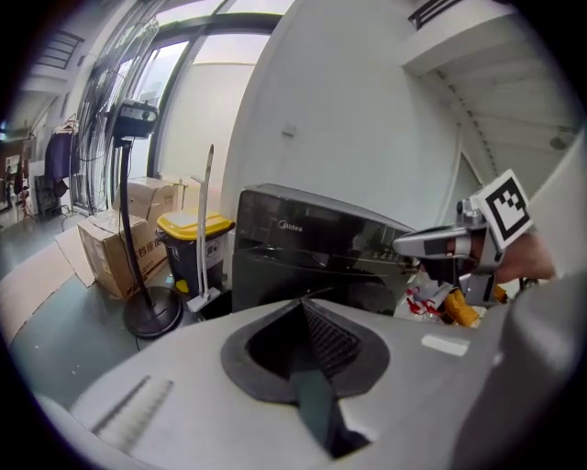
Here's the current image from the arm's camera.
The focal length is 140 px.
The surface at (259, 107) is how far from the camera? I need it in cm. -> Roughly 70.6 centimetres
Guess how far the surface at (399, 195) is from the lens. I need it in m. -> Roughly 1.061 metres
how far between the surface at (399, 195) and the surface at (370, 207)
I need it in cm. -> Roughly 34.2 centimetres
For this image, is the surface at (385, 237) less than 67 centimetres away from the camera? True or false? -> True
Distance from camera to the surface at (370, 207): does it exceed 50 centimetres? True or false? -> True
